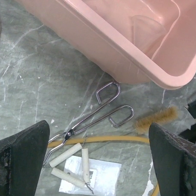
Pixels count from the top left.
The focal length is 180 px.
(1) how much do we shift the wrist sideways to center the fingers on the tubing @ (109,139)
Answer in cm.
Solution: Right by 1.1 centimetres.
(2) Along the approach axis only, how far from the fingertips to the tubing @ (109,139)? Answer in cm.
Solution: 7.3 centimetres.
